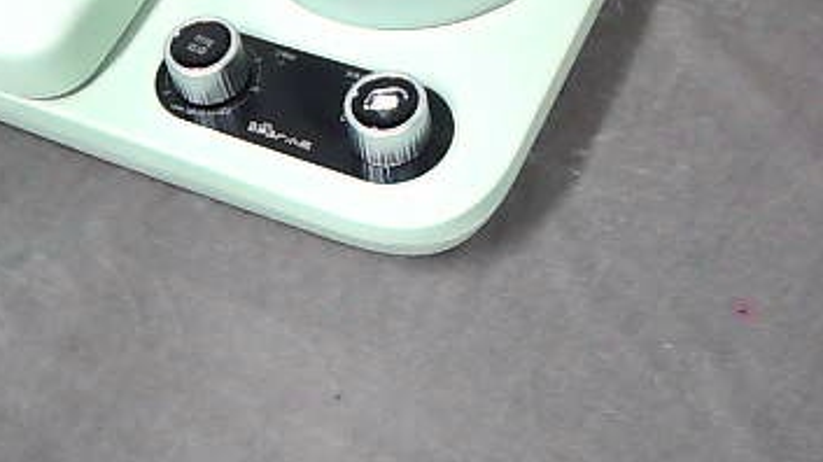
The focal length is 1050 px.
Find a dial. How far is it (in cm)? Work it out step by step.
Location: (208, 64)
Edges: (189, 22), (224, 101)
Span in pixels = √((224 - 189)² + (101 - 22)²) = 86 px
Physical span ≈ 3.7 cm
Depth = focal length · physical span / span in pixels = 1050 · 3.7 / 86 = 45.2 cm
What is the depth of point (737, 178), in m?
0.448
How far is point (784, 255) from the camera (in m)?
0.428
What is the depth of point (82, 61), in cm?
45.6
